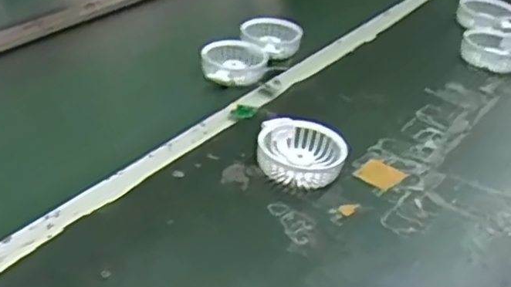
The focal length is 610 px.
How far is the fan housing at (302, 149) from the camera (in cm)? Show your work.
Edge pixels: (256, 153), (348, 153)
True size ≈ 9.9 cm
Size in the image = 348 − 256 = 92 px
Distance from the camera = focal length × true size / size in the image = 610 × 9.9 / 92 = 65.6 cm
